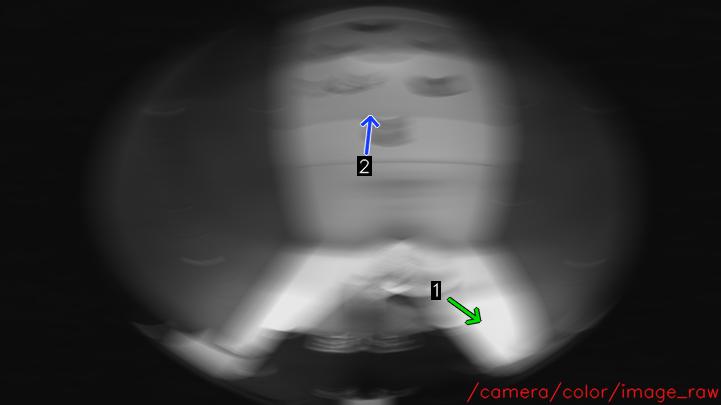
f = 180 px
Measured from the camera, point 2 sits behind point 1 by 3.6 inches.
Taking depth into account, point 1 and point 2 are 12.8 inches apart.
